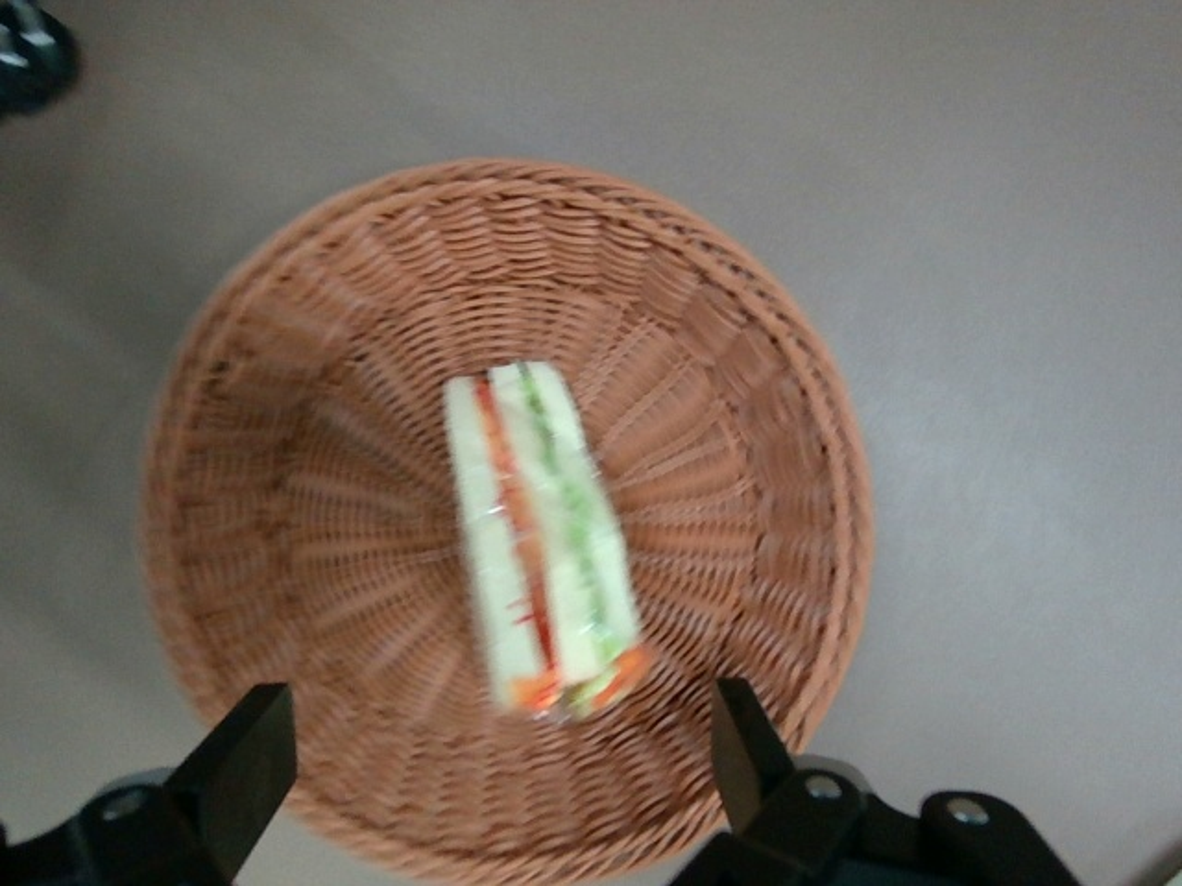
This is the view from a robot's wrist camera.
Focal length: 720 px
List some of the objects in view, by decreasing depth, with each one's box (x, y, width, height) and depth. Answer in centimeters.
- brown wicker basket: [144, 161, 728, 723], 32.5 cm
- wrapped sandwich: [445, 362, 205, 356], 21.1 cm

